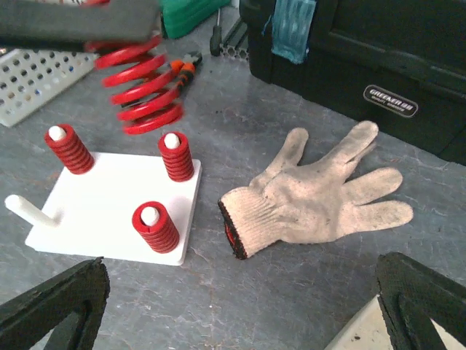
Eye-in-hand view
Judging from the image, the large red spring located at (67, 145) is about 6.1 cm long.
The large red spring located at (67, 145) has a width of 2.9 cm.
